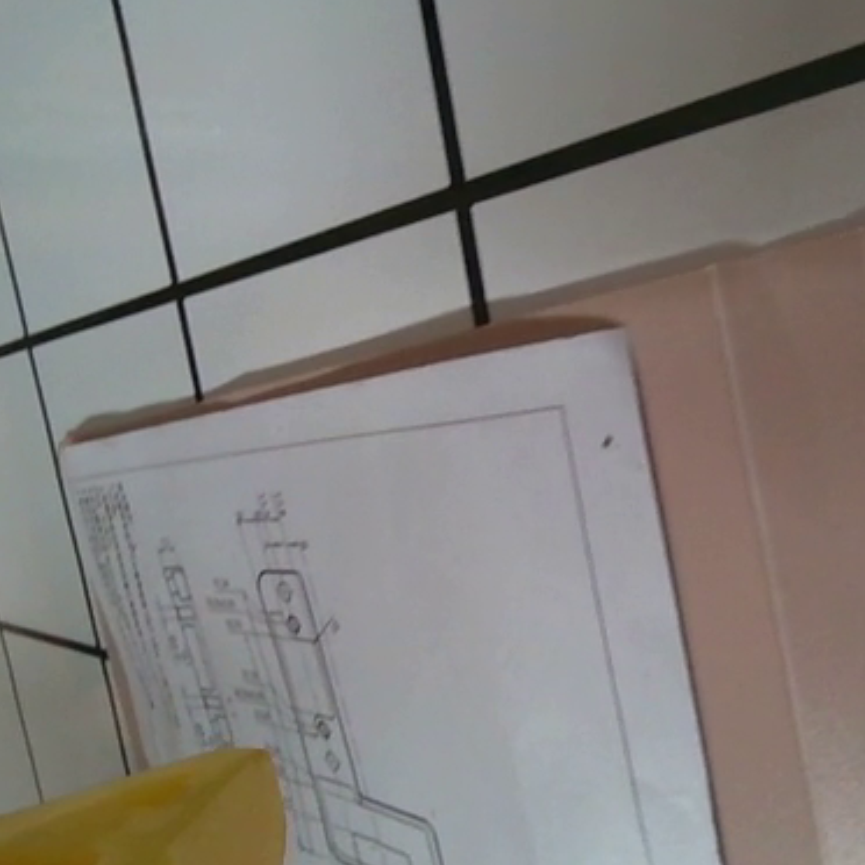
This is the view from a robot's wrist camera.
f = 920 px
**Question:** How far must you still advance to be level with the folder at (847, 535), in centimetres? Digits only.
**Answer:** 2.8

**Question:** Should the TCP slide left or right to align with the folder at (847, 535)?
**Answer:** right

